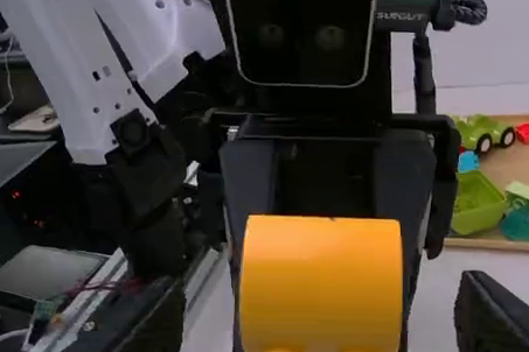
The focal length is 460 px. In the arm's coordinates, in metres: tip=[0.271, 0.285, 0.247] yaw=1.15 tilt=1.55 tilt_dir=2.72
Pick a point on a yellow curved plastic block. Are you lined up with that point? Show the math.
Yellow curved plastic block: at (321, 283)
Where the gripper would land if lowered vertically: (323, 299)
Offset right in the picture ~ 0.002 m
Offset up in the picture ~ -0.006 m (as if seen from straight overhead; perspective puts the point's pixel above the landing spot)
Picture right, in the arm's axes = (cos(yaw), sin(yaw)) = (cos(1.15), sin(1.15)) = (0.408, 0.913)
Picture up, in the arm's axes = (-sin(yaw), cos(yaw)) = (-0.913, 0.408)
Move = offset right * picture right + offset up * picture up = 0.002 * (0.408, 0.913) + (-0.006) * (-0.913, 0.408) = (0.006, -0.001) m
Goal = tip + move = (0.271, 0.285) + (0.006, -0.001) = (0.277, 0.284) m
Distance to move = sqrt(0.006**2 + (-0.001)**2) = 0.006 m
Lined up (within 0.02 m)? 0.006 < 0.02, so yes
